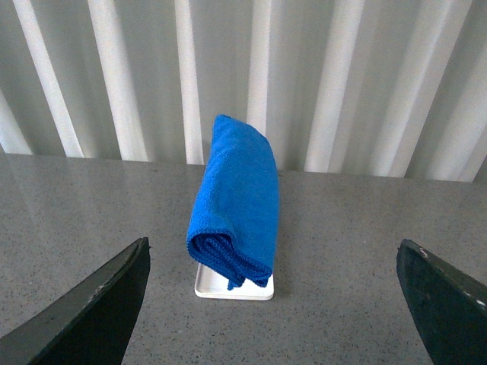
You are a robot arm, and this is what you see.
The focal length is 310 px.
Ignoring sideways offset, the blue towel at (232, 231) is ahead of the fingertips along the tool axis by 16.3 cm.
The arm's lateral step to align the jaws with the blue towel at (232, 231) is 1.9 cm left.
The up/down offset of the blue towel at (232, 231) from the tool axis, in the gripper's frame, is 12.1 cm down.
